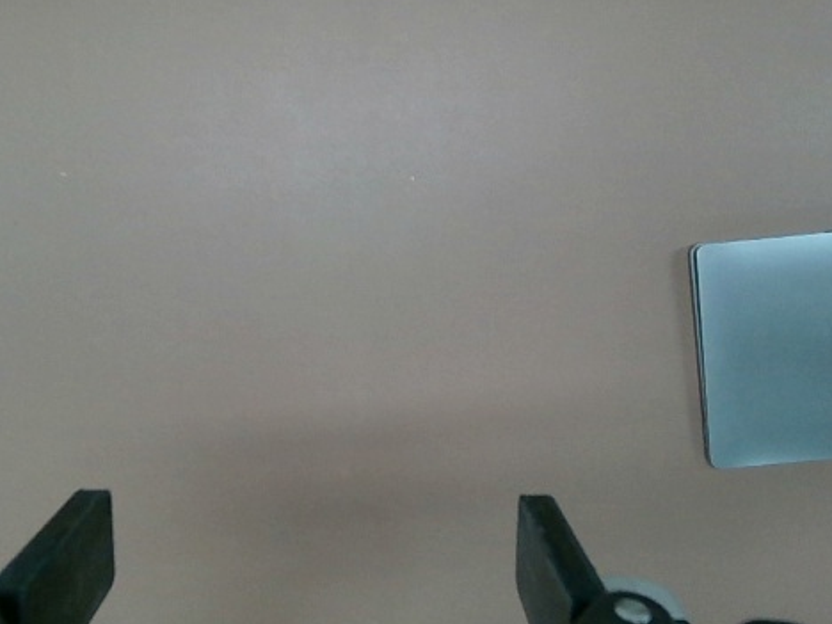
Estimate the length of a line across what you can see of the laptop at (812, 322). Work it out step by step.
Actual size ≈ 20.6 cm
Edge pixels: (805, 235), (825, 456)
Apparent size = √((825 - 805)² + (456 - 235)²) = 222 px
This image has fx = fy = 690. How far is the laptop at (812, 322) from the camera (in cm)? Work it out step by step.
Distance = focal length × actual size / apparent size = 690 × 20.6 / 222 = 64.0 cm
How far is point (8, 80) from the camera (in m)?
0.65
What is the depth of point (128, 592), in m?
0.65
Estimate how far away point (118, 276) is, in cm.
64.9
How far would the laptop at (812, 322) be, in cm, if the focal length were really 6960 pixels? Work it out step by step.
Distance = focal length × actual size / apparent size = 6960 × 20.6 / 222 = 645.8 cm
